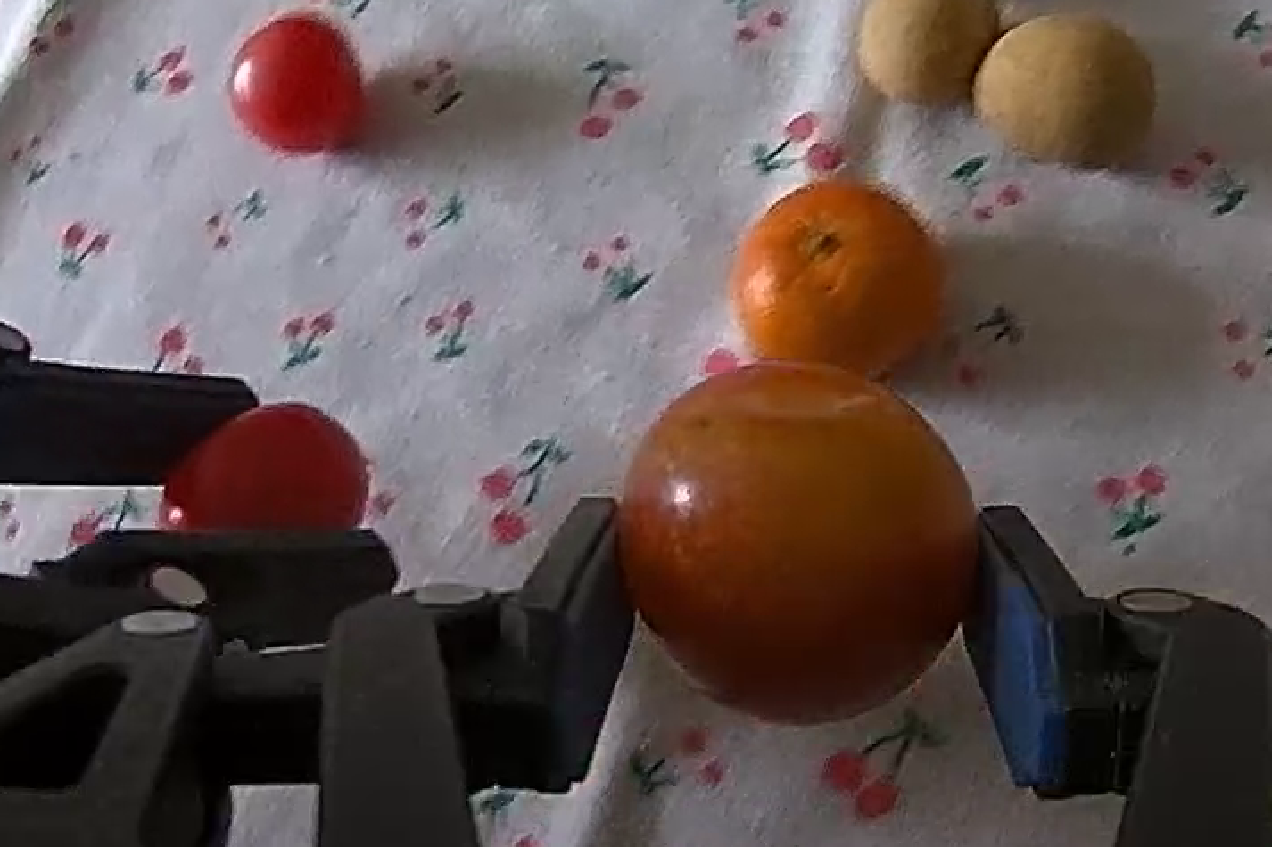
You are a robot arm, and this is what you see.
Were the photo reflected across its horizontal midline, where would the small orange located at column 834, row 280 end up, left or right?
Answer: right
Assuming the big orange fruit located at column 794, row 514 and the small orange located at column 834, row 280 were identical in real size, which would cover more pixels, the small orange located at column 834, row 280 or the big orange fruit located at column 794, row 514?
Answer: the big orange fruit
